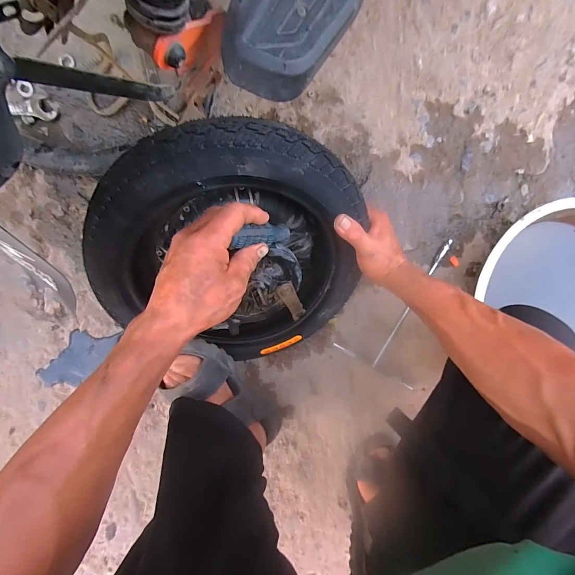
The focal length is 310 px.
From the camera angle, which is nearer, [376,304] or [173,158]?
[173,158]

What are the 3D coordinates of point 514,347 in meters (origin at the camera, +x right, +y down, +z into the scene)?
(0.217, 0.057, 0.296)

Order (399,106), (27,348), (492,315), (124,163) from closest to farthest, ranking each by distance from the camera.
(124,163)
(492,315)
(27,348)
(399,106)

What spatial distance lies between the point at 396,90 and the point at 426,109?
0.07 m

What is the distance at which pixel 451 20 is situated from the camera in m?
0.57

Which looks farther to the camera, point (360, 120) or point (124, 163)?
point (360, 120)

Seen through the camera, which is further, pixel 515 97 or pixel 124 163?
pixel 515 97

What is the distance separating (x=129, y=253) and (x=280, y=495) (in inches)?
21.29

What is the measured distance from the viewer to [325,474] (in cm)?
62.3

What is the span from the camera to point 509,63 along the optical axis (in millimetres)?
600

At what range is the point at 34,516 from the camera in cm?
20.1

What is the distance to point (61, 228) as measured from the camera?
1.687ft

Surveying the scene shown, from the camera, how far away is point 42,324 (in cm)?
51.7

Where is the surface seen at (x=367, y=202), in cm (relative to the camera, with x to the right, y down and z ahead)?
(14.9, -15.8, 57.4)

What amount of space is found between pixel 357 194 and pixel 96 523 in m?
0.40

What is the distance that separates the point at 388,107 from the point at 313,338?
0.45 meters

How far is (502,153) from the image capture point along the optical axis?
0.61m

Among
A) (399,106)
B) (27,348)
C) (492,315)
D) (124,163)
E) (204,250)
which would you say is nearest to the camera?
(204,250)

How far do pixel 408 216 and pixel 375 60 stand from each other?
0.28 meters

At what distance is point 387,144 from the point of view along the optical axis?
577 millimetres

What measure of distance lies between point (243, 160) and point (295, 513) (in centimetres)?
65.5

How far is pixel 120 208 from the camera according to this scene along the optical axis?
306mm

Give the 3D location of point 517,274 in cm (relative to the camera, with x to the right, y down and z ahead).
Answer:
(59.3, -3.3, 80.0)
